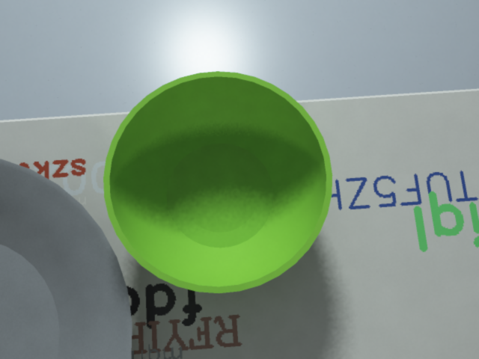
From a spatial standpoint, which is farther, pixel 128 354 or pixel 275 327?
pixel 275 327

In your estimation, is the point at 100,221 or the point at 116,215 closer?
the point at 116,215

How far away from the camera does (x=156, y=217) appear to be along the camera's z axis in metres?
0.295

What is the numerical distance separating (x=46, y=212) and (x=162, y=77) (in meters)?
1.041

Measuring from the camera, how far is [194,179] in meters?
0.307

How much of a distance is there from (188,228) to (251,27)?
3.618 feet

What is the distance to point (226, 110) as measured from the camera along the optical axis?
0.301 metres

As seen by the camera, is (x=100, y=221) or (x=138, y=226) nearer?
(x=138, y=226)

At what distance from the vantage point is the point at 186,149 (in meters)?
0.308

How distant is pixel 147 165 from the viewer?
29.6 cm

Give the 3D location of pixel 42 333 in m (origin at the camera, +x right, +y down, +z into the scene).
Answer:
(-0.103, 0.080, 0.286)

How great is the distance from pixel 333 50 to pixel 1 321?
1.151 meters

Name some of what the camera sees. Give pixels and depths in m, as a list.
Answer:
- bowl (218, 182): 0.307 m

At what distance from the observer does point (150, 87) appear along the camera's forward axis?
1.287 metres

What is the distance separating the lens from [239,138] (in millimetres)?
309

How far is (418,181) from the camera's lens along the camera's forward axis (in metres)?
0.312

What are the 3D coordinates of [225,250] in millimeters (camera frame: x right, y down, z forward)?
(-7, 38, 295)

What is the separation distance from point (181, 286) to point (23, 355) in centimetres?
9.9
